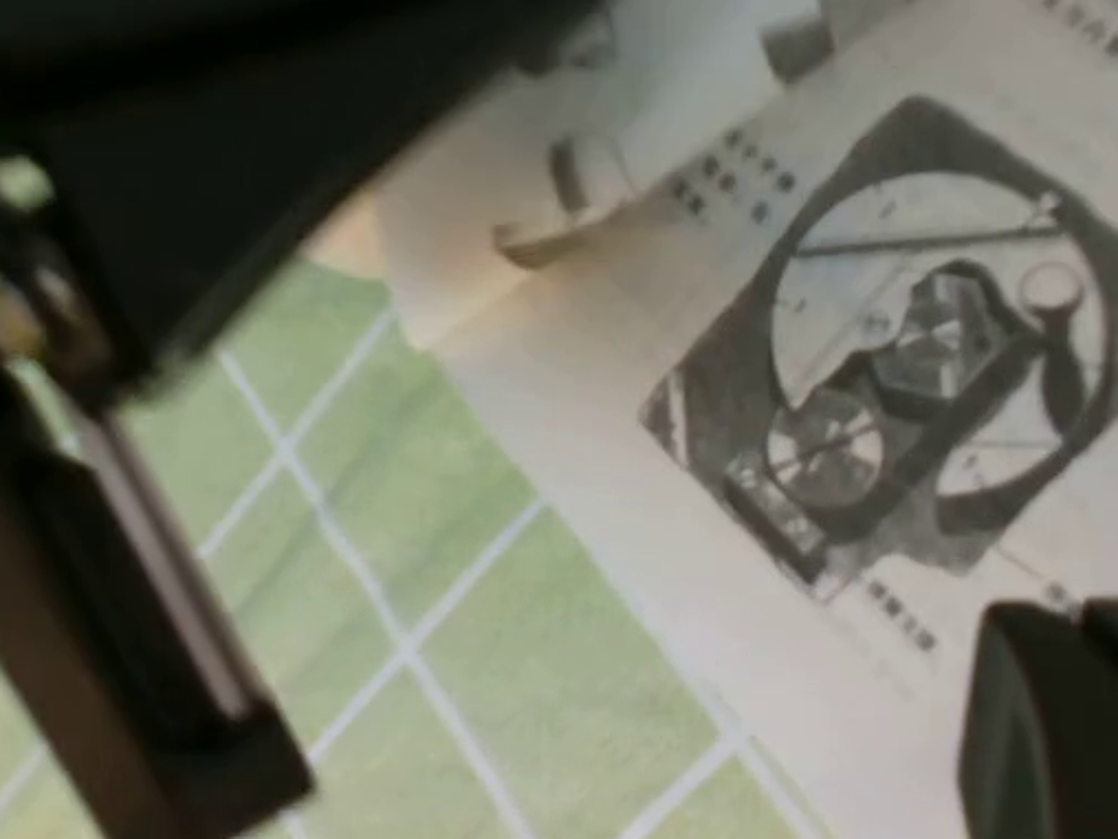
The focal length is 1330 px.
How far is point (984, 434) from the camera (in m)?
0.166
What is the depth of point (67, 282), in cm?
11.0
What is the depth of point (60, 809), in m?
0.278
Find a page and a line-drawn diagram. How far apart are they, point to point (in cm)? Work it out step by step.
Page: at (899, 373), depth ≈ 17.3 cm
Line-drawn diagram: at (947, 324), depth ≈ 17.1 cm
Offset in the image plane ≈ 0.8 cm
Depth offset = 17.3 − 17.1 = 0.2 cm
Distance = √(offset in the image plane² + depth offset²) = √(0.8² + 0.2²) = 0.8 cm
